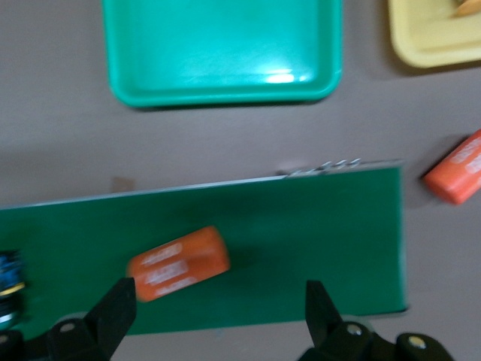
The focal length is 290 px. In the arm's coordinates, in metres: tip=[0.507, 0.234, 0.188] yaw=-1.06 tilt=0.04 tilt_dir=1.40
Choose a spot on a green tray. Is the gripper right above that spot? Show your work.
Green tray: at (177, 52)
Where the gripper would land: (234, 230)
Offset right in the picture ≈ -0.065 m
Offset up in the picture ≈ 0.193 m
Picture right, in the arm's axes = (cos(yaw), sin(yaw)) = (cos(-1.06), sin(-1.06)) = (0.489, -0.872)
Picture up, in the arm's axes = (-sin(yaw), cos(yaw)) = (0.872, 0.489)
Move = offset right · picture right + offset up · picture up = -0.065 · (0.489, -0.872) + 0.193 · (0.872, 0.489) = (0.137, 0.151) m
Target = tip + move = (0.507, 0.234) + (0.137, 0.151) = (0.644, 0.385) m
Distance to move = √(0.137² + 0.151²) = 0.204 m
Lined up (within 0.02 m)? 0.204 ≥ 0.02, so no
